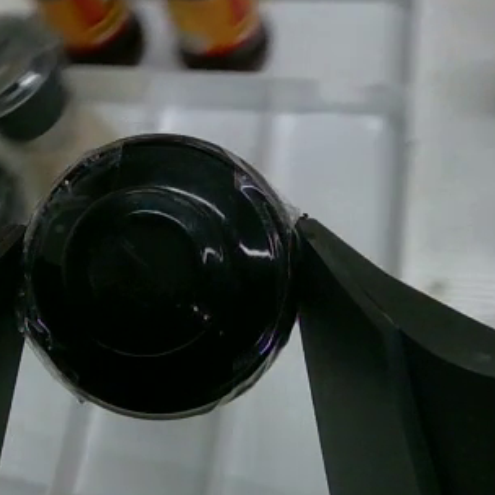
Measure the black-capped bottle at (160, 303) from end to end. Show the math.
True size ≈ 5.5 cm
Opposite edges: (160, 135), (160, 419)
Size in the image = 419 − 135 = 284 px
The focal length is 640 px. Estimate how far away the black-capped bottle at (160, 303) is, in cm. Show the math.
Depth = focal length × true size ÷ size in the image = 640 × 5.5 ÷ 284 = 12.4 cm
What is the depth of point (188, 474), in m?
0.336
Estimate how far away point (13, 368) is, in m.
0.130
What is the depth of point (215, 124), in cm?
42.6
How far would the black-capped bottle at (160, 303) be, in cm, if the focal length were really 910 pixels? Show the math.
Depth = focal length × true size ÷ size in the image = 910 × 5.5 ÷ 284 = 17.6 cm
